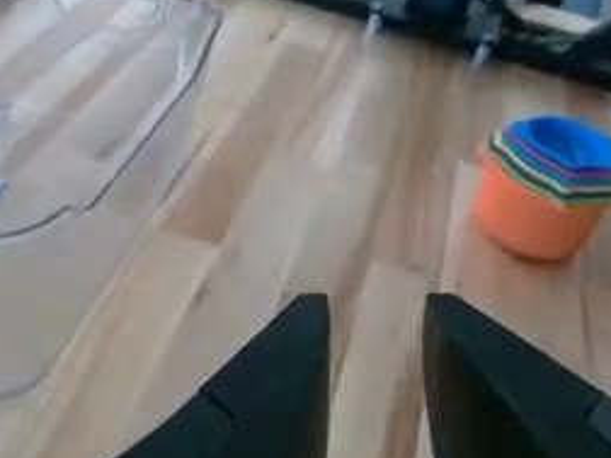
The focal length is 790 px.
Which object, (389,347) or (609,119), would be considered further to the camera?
(609,119)

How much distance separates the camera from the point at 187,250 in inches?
18.15

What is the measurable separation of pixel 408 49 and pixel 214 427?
2.289 ft

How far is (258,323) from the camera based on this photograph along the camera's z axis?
42.7 centimetres

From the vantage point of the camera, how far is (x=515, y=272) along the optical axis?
504 millimetres

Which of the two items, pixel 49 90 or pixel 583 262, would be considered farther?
pixel 49 90

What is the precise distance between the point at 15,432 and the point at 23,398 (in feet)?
0.06

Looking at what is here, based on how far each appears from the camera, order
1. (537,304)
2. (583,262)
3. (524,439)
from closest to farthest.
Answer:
(524,439) → (537,304) → (583,262)

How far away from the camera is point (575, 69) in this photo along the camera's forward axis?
0.75 m

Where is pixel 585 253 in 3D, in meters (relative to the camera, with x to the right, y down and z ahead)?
(0.192, 0.016, 0.536)

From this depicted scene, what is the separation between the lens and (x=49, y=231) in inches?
12.02

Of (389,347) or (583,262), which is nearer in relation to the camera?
(389,347)

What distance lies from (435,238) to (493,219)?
4.1 cm

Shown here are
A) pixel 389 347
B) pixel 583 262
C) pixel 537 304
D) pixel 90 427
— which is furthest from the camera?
pixel 583 262

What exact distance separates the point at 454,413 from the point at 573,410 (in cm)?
1.9

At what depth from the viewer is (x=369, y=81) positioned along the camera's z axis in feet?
2.20

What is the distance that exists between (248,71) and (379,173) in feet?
0.52

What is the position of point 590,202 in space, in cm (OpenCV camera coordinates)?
(17.6, -1.7, 48.2)

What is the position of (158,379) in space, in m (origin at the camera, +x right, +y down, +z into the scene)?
(-0.071, 0.073, 0.386)

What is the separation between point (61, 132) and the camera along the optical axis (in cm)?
52.6

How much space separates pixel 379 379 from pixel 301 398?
1.136 feet

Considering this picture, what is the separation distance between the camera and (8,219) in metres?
0.45

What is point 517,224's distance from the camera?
1.650 ft
